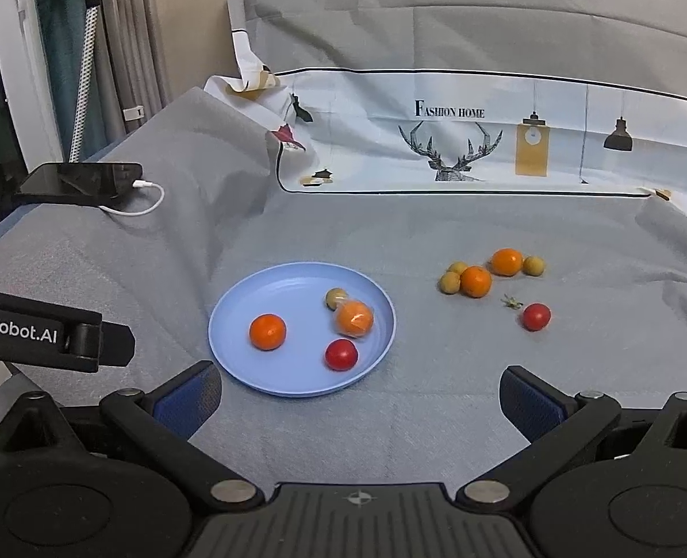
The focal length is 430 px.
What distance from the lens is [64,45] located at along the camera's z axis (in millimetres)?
759

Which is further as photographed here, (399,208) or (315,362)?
(399,208)

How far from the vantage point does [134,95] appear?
83.1cm

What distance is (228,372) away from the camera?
39.5cm

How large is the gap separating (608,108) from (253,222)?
2.082 ft

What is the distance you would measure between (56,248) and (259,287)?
240mm

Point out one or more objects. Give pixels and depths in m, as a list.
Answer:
- black phone [77,180]: 0.421 m
- printed white cloth [480,139]: 0.718 m
- small green-brown fruit [336,296]: 0.480 m
- loose red tomato [536,316]: 0.443 m
- light blue plate [250,309]: 0.483 m

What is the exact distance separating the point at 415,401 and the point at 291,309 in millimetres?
178

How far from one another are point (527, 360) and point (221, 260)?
1.285 ft

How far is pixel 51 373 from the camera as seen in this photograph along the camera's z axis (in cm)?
30.1

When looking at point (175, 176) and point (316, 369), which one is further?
point (175, 176)

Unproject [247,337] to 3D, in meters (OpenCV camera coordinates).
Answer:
(-0.103, 0.063, 0.453)

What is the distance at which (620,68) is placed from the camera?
567mm

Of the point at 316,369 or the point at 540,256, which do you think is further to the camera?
the point at 540,256

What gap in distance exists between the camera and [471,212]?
2.074 ft

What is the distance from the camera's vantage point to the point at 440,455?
34.5 cm

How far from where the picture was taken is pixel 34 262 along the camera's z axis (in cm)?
33.8

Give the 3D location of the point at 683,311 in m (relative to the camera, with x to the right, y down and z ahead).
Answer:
(0.445, 0.047, 0.436)
